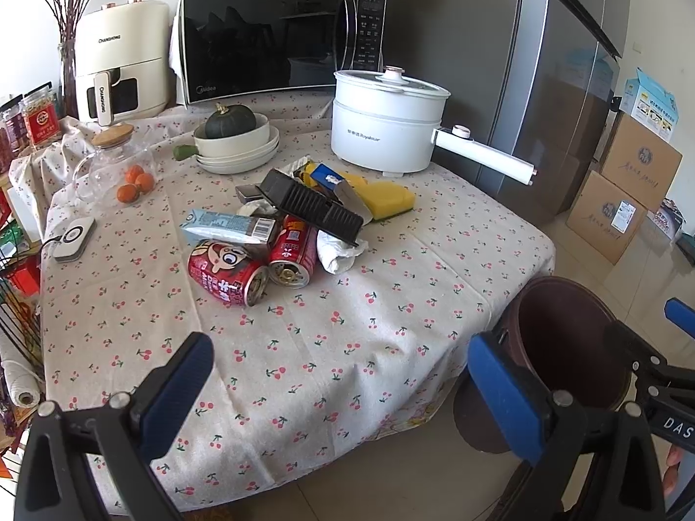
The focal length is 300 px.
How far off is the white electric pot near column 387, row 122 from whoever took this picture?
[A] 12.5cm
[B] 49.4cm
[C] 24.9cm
B
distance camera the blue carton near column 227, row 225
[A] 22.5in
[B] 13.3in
B
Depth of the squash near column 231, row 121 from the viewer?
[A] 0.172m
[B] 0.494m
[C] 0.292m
B
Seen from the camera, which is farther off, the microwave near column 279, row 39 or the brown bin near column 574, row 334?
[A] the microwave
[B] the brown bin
A
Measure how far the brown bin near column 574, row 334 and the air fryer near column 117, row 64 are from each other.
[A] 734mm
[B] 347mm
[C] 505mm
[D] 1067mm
D
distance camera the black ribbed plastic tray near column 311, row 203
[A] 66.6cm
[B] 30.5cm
B
